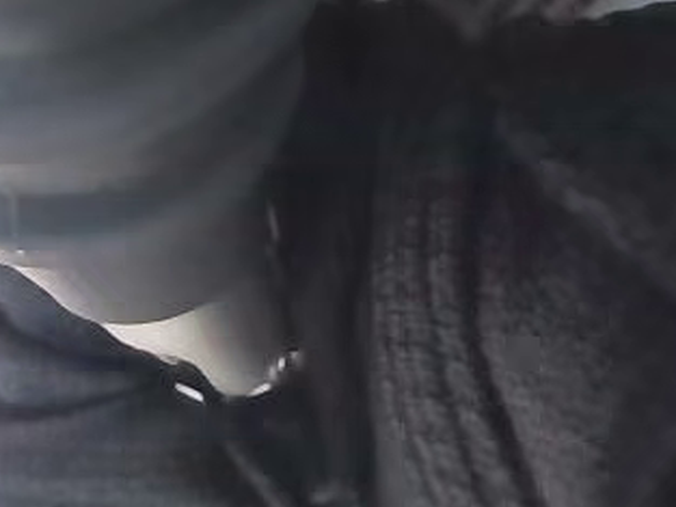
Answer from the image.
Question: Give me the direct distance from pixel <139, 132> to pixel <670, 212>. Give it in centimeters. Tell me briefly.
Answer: Close to 4.7 centimeters.

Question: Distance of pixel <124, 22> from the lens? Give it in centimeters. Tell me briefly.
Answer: The depth is 5.8 centimeters.

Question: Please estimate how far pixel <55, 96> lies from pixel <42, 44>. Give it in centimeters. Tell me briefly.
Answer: About 0.4 centimeters apart.

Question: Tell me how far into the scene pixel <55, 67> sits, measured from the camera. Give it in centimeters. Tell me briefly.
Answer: About 5.8 centimeters.

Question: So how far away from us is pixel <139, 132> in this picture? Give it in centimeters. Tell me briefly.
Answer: Roughly 6.2 centimeters.

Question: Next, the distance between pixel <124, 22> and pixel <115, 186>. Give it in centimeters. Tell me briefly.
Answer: Estimated: 1.5 centimeters.

